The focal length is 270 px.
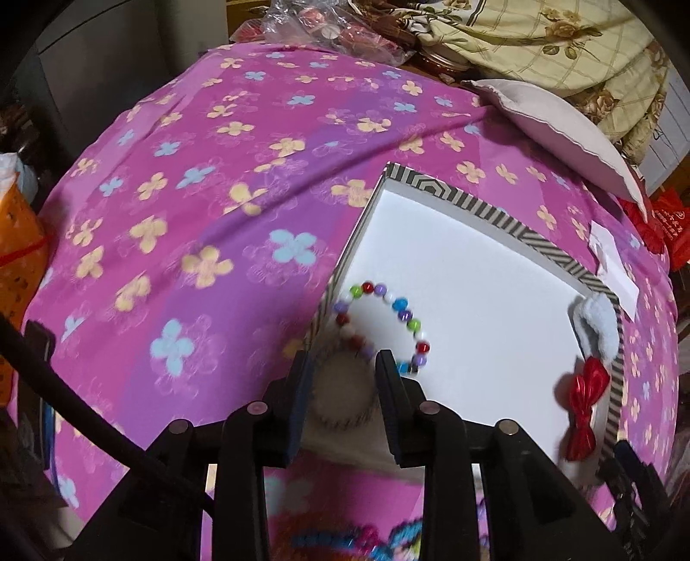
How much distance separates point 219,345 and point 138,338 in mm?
75

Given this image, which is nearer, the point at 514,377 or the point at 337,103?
the point at 514,377

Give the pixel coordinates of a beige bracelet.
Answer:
(340, 389)

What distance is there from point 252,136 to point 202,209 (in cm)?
13.1

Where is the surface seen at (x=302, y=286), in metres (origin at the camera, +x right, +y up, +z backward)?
(-0.033, 0.003, -0.198)

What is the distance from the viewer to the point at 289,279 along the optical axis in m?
0.20

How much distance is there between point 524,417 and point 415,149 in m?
0.31

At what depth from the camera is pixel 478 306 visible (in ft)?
0.68

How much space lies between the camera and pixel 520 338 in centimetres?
19.9

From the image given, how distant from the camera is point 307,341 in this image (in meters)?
0.15

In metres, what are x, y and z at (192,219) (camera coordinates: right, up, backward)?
(-0.133, 0.062, -0.198)

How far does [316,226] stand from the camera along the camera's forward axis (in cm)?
22.1

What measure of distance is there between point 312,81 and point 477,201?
0.34 metres

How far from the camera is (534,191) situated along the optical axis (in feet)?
0.97

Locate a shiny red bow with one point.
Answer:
[584,396]

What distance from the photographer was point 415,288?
0.673ft

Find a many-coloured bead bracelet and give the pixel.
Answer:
(379, 319)

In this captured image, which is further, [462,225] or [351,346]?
[462,225]

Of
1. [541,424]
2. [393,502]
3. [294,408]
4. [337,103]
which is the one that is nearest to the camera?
[294,408]

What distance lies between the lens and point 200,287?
186 mm
